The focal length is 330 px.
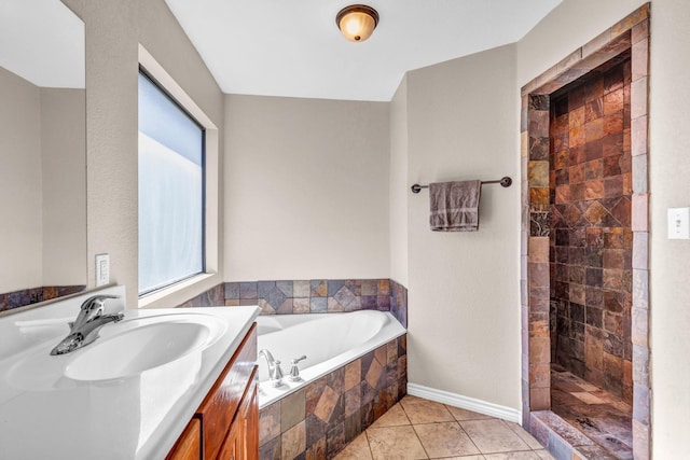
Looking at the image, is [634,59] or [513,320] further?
[513,320]

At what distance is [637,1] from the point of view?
4.28 ft

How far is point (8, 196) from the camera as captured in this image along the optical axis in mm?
814

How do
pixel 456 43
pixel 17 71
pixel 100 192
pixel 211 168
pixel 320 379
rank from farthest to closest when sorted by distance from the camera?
pixel 211 168, pixel 456 43, pixel 320 379, pixel 100 192, pixel 17 71

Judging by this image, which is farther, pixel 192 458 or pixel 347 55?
pixel 347 55

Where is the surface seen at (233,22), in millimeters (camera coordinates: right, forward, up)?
(-624, 1845, 1163)

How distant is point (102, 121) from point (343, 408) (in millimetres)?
1753

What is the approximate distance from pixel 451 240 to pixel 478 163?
538mm

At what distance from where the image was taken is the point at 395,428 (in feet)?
6.52

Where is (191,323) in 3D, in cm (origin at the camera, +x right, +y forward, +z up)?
(-50, 107, -31)

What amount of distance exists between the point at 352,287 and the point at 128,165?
1.93 meters

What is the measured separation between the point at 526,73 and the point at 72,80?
7.22ft

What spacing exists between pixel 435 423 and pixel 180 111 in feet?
8.37

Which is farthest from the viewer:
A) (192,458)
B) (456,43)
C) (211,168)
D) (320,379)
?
(211,168)

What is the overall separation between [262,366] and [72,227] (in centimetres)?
152

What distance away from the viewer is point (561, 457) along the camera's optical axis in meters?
1.71

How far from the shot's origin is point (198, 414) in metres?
0.66

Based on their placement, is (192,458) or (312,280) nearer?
(192,458)

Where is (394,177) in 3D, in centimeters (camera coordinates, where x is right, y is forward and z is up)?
(41, 277, 44)

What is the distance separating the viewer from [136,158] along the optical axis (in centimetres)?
142

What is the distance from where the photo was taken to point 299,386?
1574mm

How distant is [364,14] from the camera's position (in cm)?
171

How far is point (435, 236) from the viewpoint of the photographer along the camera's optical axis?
2279mm
